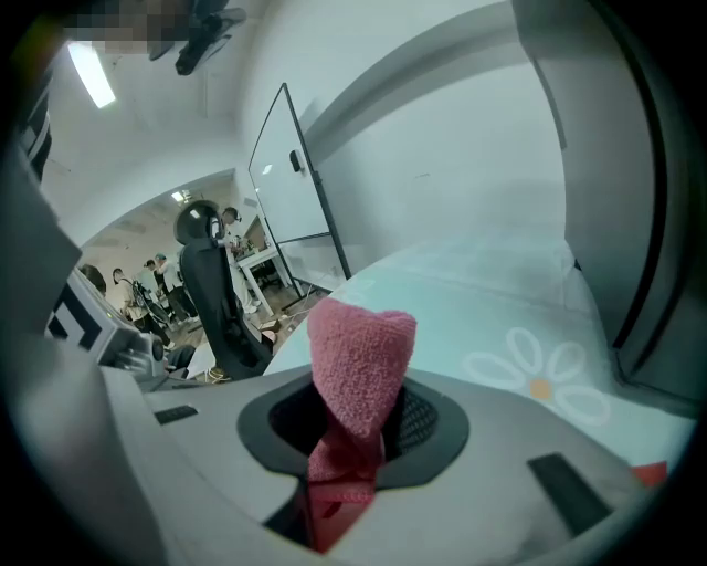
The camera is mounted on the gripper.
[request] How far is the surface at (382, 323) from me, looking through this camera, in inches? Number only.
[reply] 2.6
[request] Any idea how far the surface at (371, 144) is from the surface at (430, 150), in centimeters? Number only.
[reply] 31.7
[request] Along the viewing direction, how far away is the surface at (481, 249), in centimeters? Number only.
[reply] 34.9
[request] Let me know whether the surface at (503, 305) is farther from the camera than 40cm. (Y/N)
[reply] N.
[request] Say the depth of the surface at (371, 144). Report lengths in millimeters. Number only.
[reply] 700
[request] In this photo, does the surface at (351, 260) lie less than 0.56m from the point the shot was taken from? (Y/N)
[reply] N.
